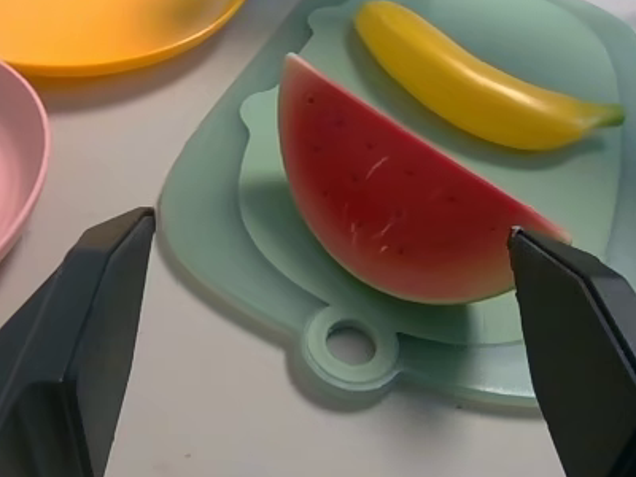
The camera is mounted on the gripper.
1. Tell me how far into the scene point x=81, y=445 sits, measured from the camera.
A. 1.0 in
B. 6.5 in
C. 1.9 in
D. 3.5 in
D
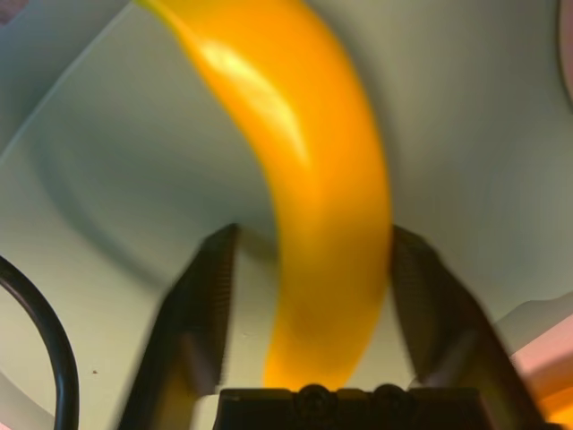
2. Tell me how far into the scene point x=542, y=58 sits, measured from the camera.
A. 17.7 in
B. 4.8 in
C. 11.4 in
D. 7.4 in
B
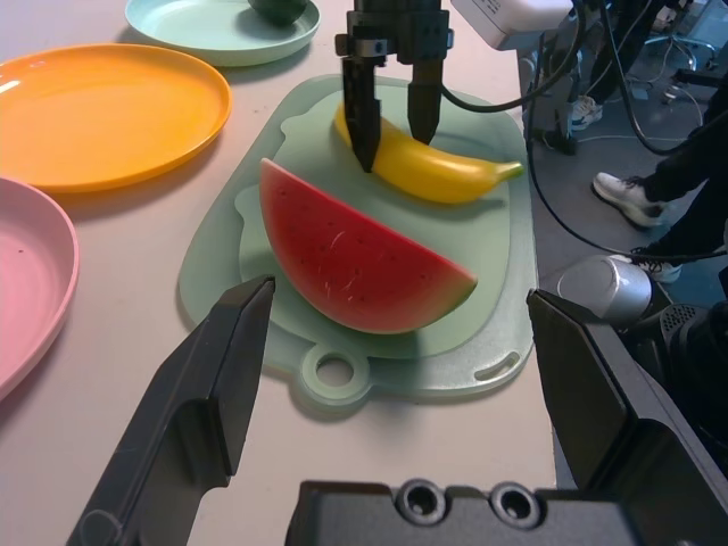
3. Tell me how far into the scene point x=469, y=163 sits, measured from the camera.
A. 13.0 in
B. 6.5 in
A
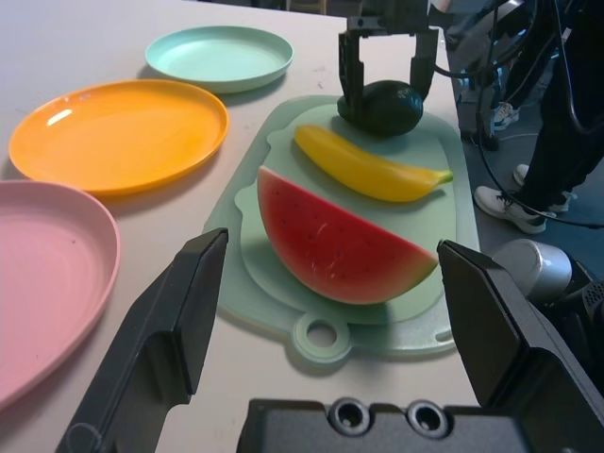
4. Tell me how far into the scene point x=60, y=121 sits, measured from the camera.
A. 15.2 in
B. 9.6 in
A
